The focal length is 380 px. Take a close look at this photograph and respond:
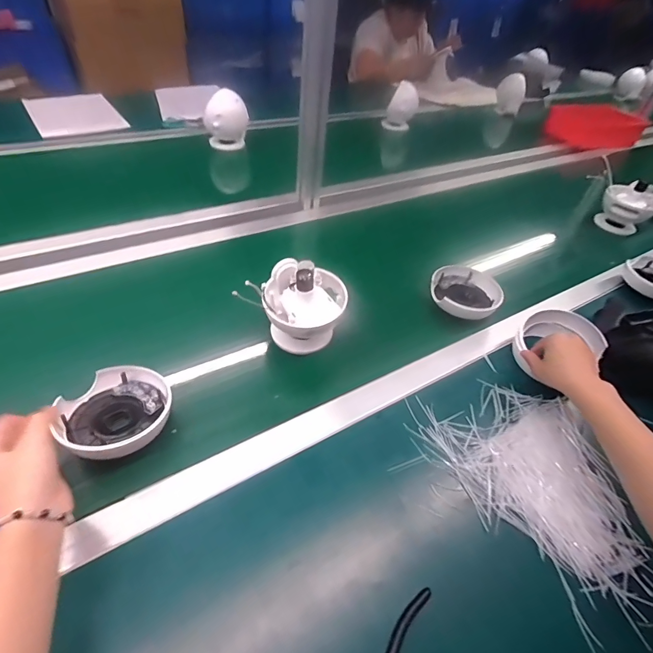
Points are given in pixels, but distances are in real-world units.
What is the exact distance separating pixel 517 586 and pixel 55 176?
1.222 m

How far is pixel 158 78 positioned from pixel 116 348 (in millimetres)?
1717

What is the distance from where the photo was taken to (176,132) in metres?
1.043

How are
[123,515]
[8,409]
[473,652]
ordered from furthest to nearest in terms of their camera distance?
1. [8,409]
2. [123,515]
3. [473,652]

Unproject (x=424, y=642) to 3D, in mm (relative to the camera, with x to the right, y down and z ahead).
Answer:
(86, 277, 332)

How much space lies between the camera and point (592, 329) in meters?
0.563

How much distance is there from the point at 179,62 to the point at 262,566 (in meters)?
2.469

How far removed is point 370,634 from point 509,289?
73.6cm

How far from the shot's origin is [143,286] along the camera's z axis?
112.6 centimetres

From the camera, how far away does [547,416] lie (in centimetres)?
51.4

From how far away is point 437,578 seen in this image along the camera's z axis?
372 millimetres

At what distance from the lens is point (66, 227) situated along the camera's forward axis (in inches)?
40.52

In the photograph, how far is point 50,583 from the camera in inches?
11.02

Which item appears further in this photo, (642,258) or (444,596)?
(642,258)

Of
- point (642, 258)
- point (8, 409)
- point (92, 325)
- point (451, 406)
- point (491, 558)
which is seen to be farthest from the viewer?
point (92, 325)

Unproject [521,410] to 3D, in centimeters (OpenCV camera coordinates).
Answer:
(26.5, 11.4, 51.5)

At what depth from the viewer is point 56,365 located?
101.1 cm

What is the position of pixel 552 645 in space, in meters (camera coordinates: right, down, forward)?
(0.203, 0.287, 0.340)

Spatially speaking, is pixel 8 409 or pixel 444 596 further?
pixel 8 409

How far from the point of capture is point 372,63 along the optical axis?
167.8 centimetres

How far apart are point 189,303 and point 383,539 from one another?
38.91 inches

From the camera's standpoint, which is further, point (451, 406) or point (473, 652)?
point (451, 406)

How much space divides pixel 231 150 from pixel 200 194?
15.3 cm
